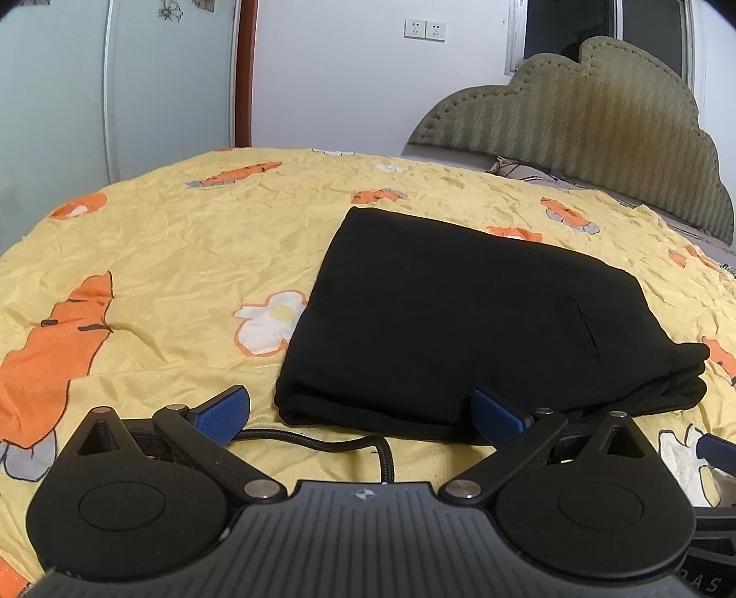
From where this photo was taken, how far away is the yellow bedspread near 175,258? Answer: The depth is 27.0 centimeters.
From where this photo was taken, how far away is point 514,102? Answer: The depth is 120.4 centimeters.
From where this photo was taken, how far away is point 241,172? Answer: The depth is 55.9 centimeters.
